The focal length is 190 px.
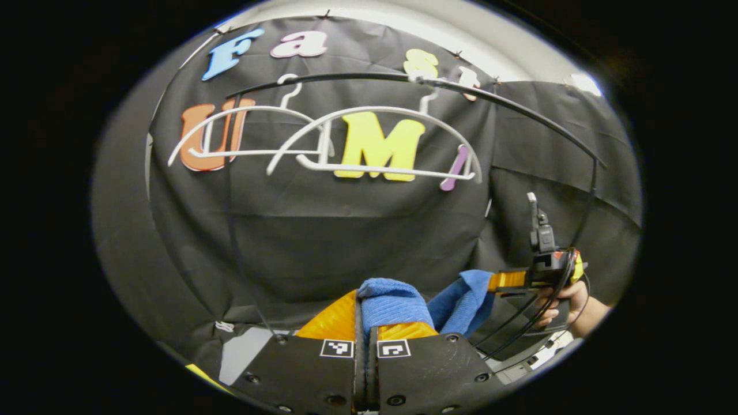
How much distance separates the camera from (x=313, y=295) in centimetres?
83.7

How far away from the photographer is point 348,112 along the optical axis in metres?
0.170

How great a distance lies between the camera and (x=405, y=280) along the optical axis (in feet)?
2.971

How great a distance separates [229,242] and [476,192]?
114.9 centimetres

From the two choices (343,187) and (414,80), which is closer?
(414,80)

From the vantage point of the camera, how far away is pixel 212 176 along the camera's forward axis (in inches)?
17.87

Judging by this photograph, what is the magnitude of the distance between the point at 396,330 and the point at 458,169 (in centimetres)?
83.0

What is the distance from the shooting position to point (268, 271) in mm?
681

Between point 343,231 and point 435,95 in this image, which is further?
point 343,231

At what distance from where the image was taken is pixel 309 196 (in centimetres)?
62.4

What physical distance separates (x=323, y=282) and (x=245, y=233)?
0.450 m

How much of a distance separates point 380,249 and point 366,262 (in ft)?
0.312

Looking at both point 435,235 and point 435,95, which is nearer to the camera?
point 435,95

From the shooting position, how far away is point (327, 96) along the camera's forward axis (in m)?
0.519

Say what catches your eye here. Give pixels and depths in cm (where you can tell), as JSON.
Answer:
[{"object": "thin black rail", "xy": [520, 108]}, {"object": "blue garment", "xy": [392, 300], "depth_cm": 11.0}]

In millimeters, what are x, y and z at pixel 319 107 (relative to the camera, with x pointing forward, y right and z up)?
(527, -168, 399)

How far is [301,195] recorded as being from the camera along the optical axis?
2.010 feet

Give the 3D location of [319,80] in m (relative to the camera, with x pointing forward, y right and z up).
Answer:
(0.229, -0.082, 0.248)
